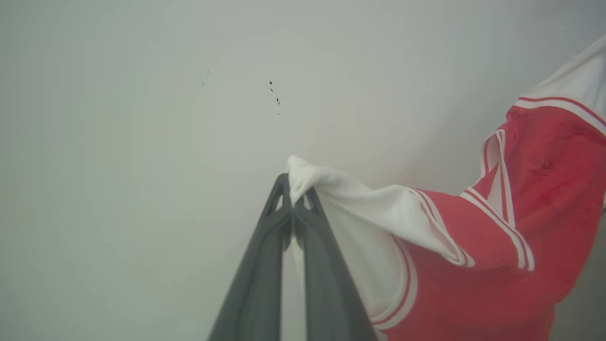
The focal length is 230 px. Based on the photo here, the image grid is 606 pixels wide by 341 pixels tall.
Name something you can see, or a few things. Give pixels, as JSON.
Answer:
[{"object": "red garment", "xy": [558, 189]}]

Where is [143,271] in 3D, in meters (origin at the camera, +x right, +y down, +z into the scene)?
(-0.252, 0.174, 0.361)

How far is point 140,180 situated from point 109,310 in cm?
22.9

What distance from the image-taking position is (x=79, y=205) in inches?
12.66

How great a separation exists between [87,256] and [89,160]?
14.7 centimetres

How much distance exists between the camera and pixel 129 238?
0.343 m

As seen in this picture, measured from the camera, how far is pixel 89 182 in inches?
12.68

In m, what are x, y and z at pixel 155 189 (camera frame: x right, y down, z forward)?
(-0.226, 0.041, 0.354)

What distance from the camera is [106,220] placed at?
1.083ft

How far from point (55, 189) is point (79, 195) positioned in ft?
0.120

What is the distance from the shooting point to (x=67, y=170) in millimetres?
319

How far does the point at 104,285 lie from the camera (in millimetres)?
351

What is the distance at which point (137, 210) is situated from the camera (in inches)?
13.36

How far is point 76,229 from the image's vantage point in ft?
1.059

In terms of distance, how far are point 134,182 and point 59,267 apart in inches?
6.78
